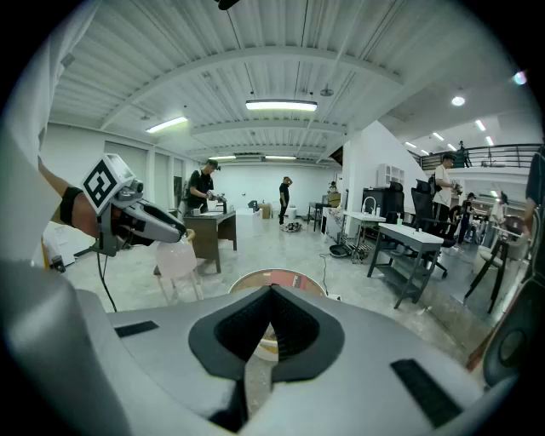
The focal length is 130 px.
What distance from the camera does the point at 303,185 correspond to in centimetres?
578.6

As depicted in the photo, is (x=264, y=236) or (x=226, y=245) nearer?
(x=226, y=245)

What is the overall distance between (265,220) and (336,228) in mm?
2961

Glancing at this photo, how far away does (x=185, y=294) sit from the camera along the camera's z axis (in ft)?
3.77

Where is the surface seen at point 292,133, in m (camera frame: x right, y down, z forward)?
(0.582, -2.586, 3.427)

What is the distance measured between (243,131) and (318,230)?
148.37 inches

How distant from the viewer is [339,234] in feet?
9.07

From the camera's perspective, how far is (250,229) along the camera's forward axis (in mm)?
3065

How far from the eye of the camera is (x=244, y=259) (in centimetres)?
206.3

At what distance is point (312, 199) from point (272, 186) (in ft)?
6.52

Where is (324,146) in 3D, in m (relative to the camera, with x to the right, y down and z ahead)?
(1.943, -2.719, 4.273)

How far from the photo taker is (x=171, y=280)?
3.909 ft

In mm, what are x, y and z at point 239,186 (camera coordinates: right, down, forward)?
(-1538, -1483, 5713)

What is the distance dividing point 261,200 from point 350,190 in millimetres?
3935

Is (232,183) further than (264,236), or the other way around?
(232,183)

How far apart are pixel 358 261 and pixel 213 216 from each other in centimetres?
245.5

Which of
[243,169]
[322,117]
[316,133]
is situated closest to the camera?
[322,117]

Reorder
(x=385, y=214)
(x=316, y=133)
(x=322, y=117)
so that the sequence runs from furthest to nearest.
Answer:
1. (x=316, y=133)
2. (x=322, y=117)
3. (x=385, y=214)

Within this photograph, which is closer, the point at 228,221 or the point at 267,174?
the point at 228,221

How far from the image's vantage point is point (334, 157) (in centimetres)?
451.2

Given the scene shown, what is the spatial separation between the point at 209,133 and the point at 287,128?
6.888 feet

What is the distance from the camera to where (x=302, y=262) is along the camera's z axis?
79.21 inches

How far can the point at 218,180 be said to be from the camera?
18.543 feet
